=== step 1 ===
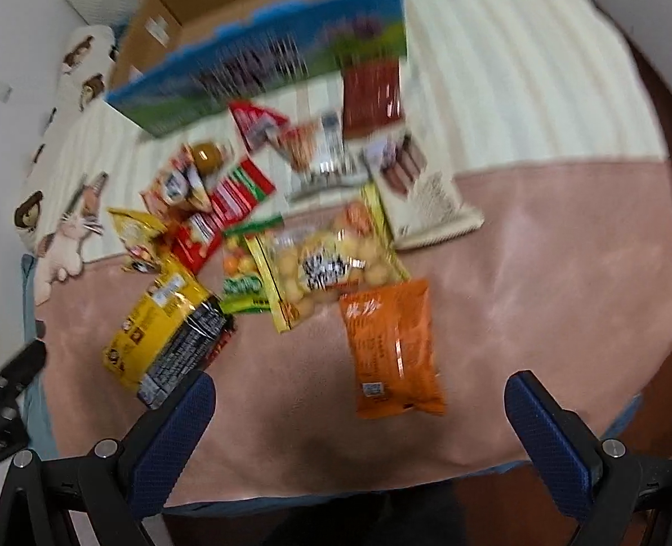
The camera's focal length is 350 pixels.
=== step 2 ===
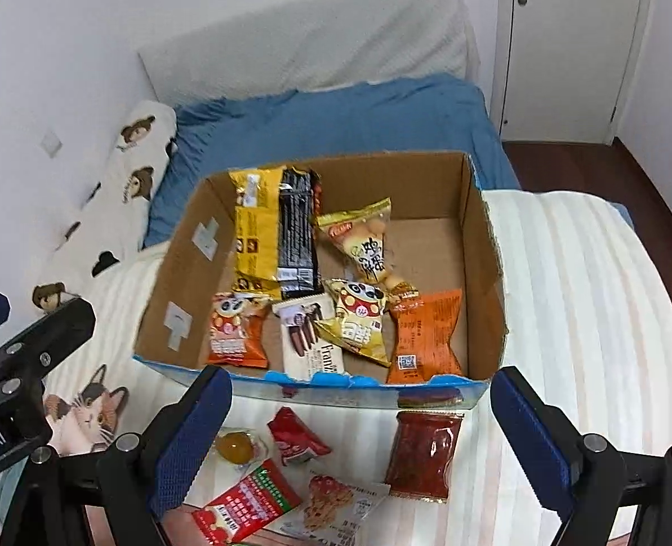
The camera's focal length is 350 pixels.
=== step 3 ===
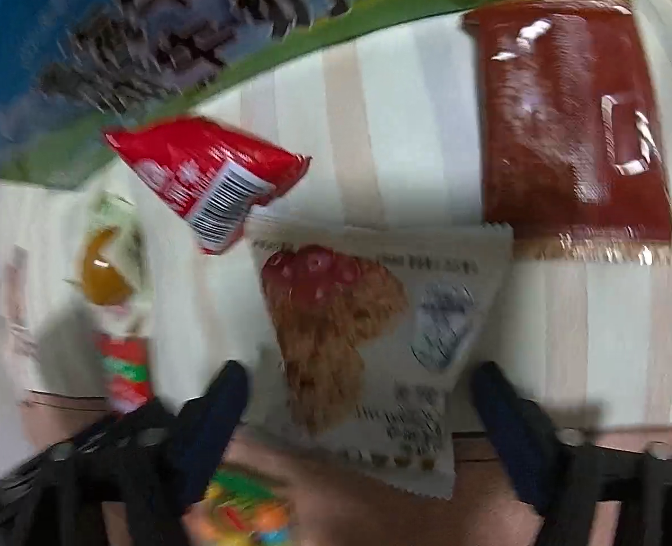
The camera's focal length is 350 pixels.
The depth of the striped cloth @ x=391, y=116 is 11 cm.
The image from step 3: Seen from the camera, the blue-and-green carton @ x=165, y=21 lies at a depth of 8 cm.
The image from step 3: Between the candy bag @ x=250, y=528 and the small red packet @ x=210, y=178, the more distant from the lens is the candy bag.
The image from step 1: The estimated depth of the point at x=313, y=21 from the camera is 22 cm.
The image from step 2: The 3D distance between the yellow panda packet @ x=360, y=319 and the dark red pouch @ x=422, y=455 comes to 14 cm.
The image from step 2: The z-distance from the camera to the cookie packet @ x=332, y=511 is 26 cm.
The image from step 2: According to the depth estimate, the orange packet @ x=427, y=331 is 31 cm from the camera.
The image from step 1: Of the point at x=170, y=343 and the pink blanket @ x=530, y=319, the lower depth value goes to the pink blanket @ x=530, y=319.
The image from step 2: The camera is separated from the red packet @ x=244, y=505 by 29 cm.
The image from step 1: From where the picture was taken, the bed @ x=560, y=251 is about 20 cm away.
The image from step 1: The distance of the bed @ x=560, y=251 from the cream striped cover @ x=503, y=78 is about 15 cm.
